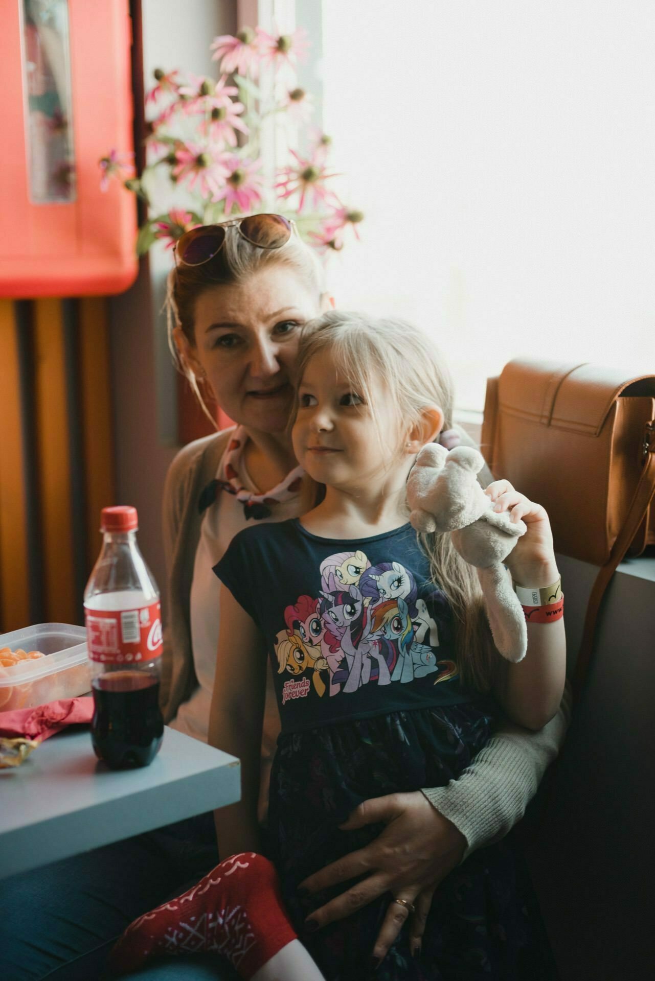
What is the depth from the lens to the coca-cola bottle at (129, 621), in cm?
81.4
